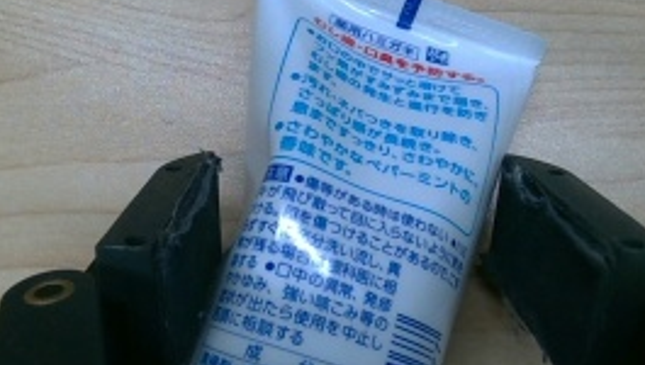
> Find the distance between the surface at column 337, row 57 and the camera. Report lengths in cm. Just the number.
8.6
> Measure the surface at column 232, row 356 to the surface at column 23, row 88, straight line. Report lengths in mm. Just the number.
83
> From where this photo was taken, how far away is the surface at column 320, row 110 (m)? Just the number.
0.080
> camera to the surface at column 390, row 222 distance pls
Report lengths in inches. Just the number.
3.0
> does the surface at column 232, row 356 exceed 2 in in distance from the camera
yes
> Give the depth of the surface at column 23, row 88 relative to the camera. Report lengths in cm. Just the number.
11.6
